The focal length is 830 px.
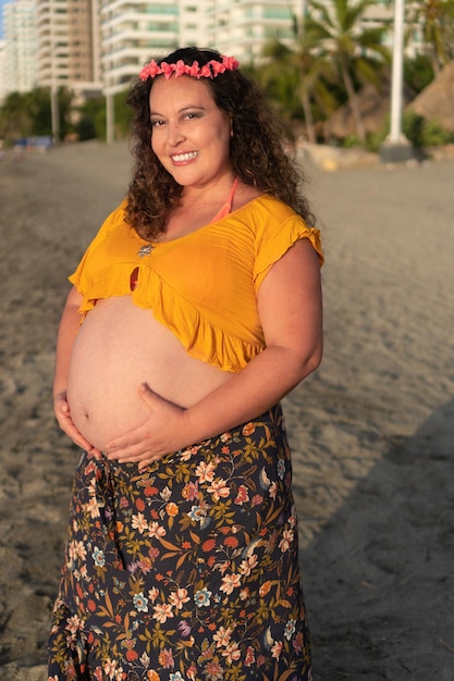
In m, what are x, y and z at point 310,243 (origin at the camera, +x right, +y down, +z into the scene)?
(0.19, -0.22, 1.90)

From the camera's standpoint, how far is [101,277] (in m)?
2.04

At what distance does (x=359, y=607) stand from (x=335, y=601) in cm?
11

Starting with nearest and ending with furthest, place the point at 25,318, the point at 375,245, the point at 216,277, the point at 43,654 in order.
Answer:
the point at 216,277, the point at 43,654, the point at 25,318, the point at 375,245

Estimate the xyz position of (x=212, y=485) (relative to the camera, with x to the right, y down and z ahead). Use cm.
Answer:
(-3, 33, 187)

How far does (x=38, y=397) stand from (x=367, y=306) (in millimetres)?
3812

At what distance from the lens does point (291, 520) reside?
2025 mm

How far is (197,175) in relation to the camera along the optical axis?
199 centimetres

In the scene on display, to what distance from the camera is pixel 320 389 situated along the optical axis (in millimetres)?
5727

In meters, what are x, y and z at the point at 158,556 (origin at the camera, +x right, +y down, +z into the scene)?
(-0.16, 0.49, 1.89)

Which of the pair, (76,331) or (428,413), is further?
(428,413)

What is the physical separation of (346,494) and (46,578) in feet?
5.05

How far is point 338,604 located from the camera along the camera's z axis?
10.6 ft

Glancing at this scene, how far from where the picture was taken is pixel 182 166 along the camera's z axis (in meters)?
2.00

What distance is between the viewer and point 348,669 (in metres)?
2.79

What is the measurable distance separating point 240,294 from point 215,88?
0.51 m

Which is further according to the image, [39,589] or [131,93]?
[39,589]

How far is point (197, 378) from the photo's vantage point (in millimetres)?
1908

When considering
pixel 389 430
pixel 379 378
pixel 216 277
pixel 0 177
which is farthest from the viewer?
pixel 0 177

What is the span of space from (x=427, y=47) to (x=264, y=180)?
44962mm

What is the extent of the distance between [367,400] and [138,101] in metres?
3.64

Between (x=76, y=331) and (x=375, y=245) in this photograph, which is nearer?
(x=76, y=331)

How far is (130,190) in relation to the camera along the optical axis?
2203mm
